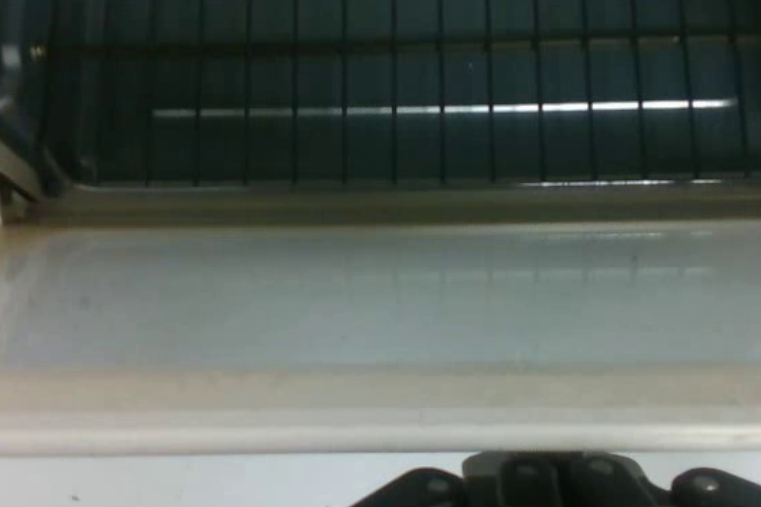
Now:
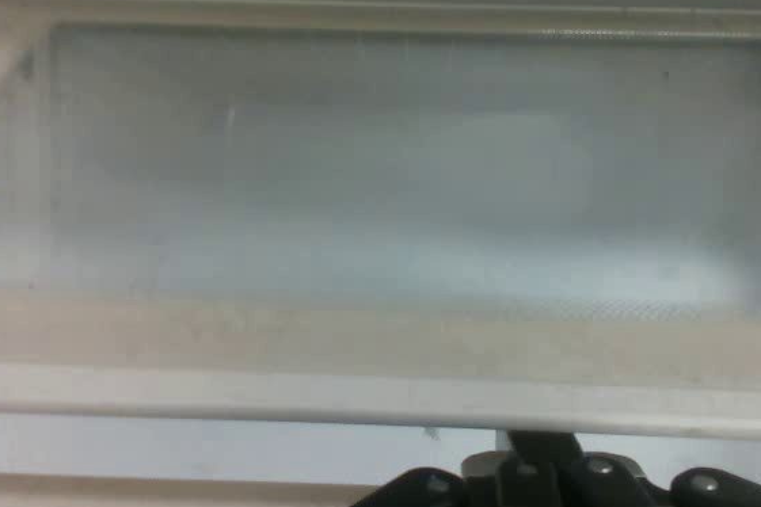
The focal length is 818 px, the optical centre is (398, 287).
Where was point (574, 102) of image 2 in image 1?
[554, 295]
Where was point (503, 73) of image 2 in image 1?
[489, 268]
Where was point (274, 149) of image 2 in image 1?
[285, 353]
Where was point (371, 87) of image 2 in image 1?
[369, 287]
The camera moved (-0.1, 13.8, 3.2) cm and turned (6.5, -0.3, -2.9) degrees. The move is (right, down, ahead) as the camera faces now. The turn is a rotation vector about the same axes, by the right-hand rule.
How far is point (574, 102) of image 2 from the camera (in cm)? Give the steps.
Same point in image 1: (554, 295)
Lens distortion: small
Without the rotation = (554, 295) rotated by (-6.5, 0.3, 2.9) degrees = (557, 396)
Disparity in y = 396 − 102 = 294 px
Pixels from centre = 396 − 287 = 109 px
Depth = (focal length × move down − pixels from centre × move ahead) ÷ disparity = (818 × 13.8 − 109 × 3.2) ÷ 294 = (11288.4 − 348.8) ÷ 294 = 10939.6 ÷ 294 = 37.2 cm
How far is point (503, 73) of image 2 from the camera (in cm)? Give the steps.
Same point in image 1: (489, 268)
Lens distortion: small
Without the rotation = (489, 268) rotated by (-6.5, 0.3, 2.9) degrees = (492, 366)
Disparity in y = 366 − 73 = 293 px
Pixels from centre = 366 − 287 = 79 px
Depth = (focal length × move down − pixels from centre × move ahead) ÷ disparity = (818 × 13.8 − 79 × 3.2) ÷ 293 = (11288.4 − 252.8) ÷ 293 = 11035.6 ÷ 293 = 37.7 cm
